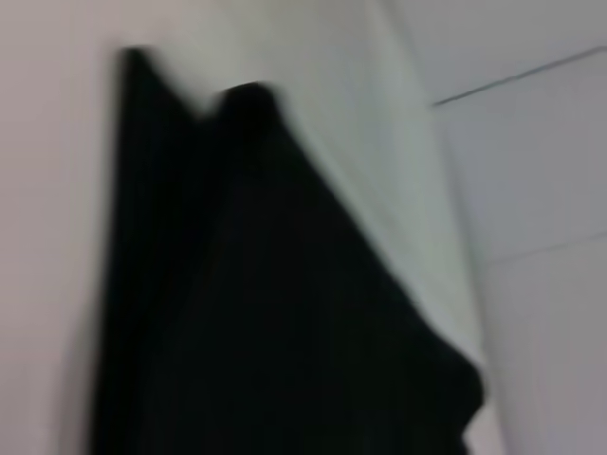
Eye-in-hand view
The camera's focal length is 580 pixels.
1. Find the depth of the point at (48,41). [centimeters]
~24.3 cm
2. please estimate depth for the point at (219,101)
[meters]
~0.365 m
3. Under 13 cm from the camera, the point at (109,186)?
nope
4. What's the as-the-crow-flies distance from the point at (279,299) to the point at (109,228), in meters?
~0.141 m
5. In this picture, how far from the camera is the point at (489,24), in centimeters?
~108.1 cm
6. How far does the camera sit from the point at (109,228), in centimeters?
~24.0 cm
